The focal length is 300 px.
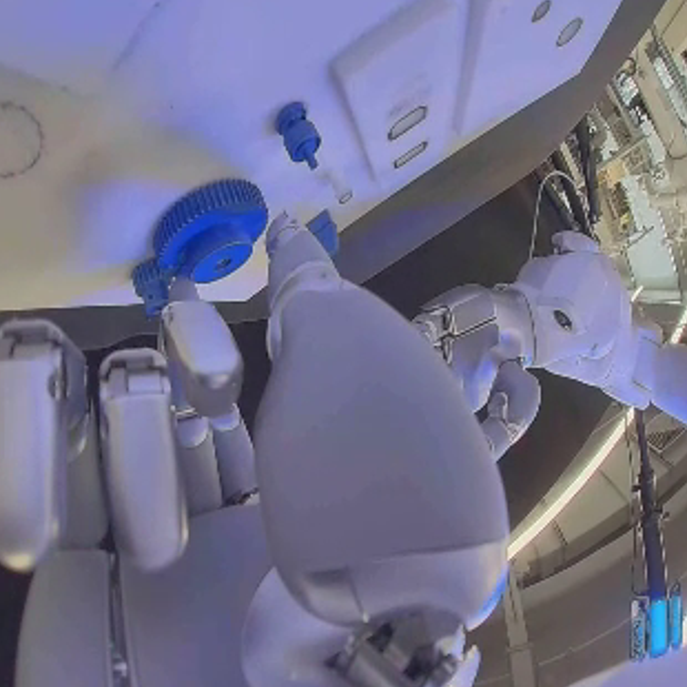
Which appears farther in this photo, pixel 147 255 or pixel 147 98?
pixel 147 255

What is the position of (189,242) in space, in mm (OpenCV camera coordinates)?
(-71, -38, 123)

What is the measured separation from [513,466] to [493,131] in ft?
4.014

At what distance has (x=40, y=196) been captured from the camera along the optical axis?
0.188ft

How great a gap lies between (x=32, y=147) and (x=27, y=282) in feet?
0.226

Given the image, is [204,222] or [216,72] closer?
[216,72]

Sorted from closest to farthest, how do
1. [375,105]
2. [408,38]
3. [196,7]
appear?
1. [196,7]
2. [408,38]
3. [375,105]

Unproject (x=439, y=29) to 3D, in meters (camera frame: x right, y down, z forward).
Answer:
(0.045, -0.098, 0.094)

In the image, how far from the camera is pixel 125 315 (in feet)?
0.583

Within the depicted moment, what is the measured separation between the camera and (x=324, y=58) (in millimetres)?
88

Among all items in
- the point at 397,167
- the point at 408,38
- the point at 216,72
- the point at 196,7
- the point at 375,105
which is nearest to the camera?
the point at 196,7

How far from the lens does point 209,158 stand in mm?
101

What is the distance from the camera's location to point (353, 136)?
0.471ft

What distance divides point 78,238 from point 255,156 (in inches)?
3.25

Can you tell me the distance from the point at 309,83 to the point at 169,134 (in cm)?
5.4

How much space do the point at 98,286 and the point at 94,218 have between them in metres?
0.056

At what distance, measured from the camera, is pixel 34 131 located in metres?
0.041

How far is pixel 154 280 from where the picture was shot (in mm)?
132

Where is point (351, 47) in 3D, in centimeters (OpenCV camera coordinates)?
(0.7, -8.6, 8.9)

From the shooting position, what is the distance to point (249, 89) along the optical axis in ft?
0.272

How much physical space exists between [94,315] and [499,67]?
10.88 inches

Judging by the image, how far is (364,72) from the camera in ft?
0.312

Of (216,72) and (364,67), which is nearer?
(216,72)
